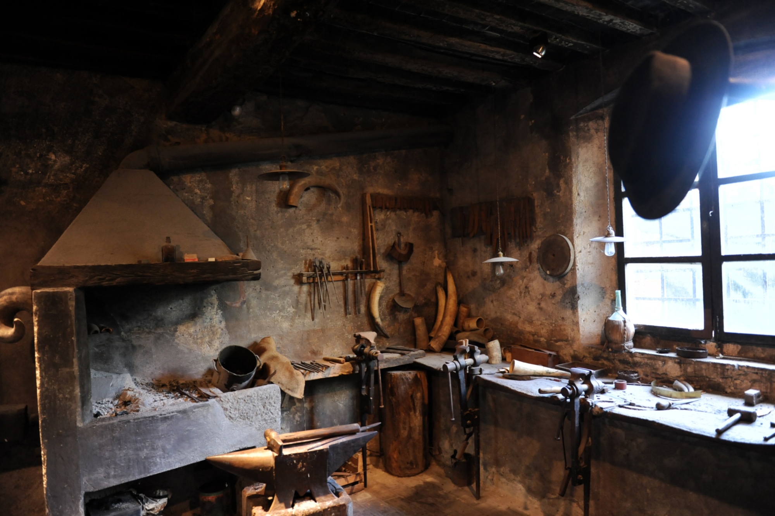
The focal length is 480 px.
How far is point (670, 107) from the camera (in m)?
0.956
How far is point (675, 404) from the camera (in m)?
3.361
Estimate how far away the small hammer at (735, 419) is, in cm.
300.2
